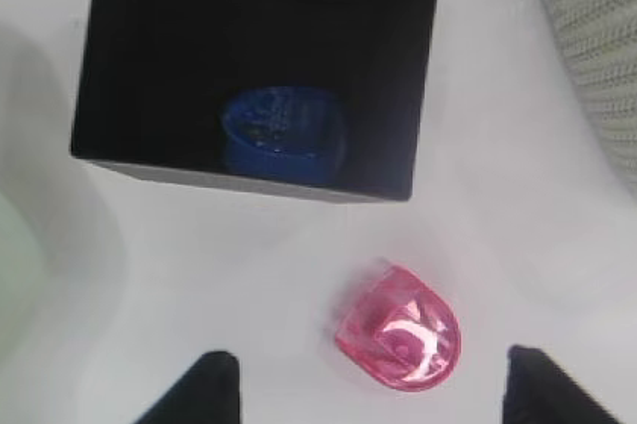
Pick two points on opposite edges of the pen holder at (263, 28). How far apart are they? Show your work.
Real span ≈ 7.0 cm
Edge pixels: (91, 1), (428, 45)
Apparent span = √((428 - 91)² + (45 - 1)²) = 340 px
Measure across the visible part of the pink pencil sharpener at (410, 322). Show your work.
Real span ≈ 3.6 cm
Edge pixels: (366, 374), (436, 292)
Apparent span = √((436 - 366)² + (374 - 292)²) = 108 px
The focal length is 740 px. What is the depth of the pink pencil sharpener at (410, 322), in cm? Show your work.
Depth = focal length × real span / apparent span = 740 × 3.6 / 108 = 24.7 cm
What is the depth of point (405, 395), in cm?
27.2
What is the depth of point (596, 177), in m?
0.286
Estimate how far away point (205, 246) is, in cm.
25.9
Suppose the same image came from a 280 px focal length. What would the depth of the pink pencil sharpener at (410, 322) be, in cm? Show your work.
Depth = focal length × real span / apparent span = 280 × 3.6 / 108 = 9.3 cm
